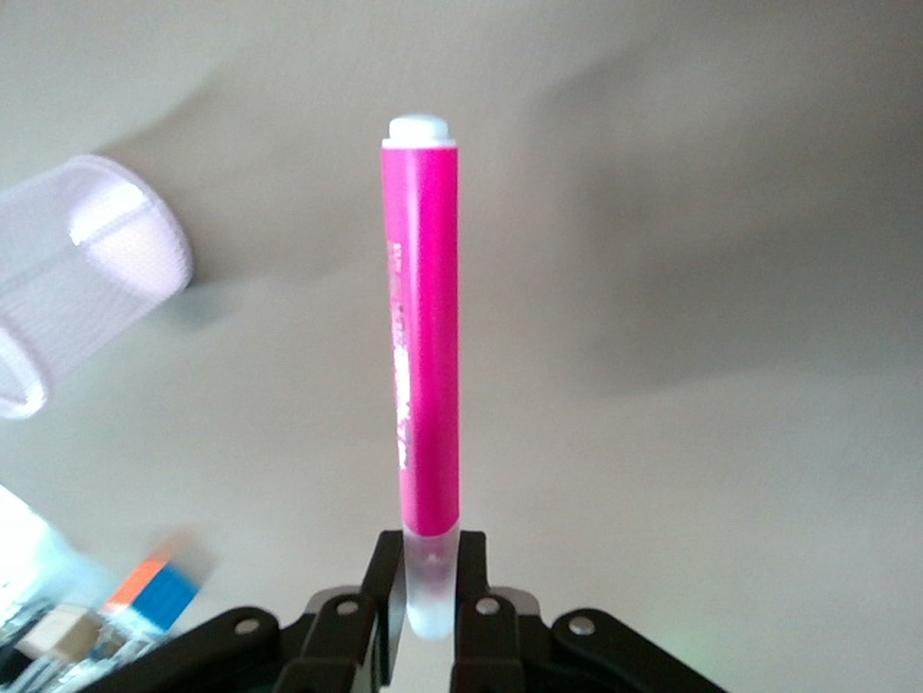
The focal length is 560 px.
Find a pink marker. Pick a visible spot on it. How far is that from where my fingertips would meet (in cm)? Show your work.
Where the fingertips would meet: pixel (430, 564), depth ~ 16.4 cm
Pink marker: pixel (418, 152), depth ~ 9.9 cm
Forward = object depth - fingertip depth = 9.9 - 16.4 = -6.5 cm
Right of the fingertips ~ 0.2 cm
Down from the fingertips ~ -9.8 cm
Distance = sqrt(forward**2 + right**2 + down**2) = sqrt((-6.5)**2 + 0.2**2 + (-9.8)**2) = 11.8 cm
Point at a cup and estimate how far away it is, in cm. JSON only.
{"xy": [94, 249], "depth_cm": 25.0}
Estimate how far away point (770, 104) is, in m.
0.158
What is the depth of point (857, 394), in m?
0.204
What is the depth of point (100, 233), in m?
0.252
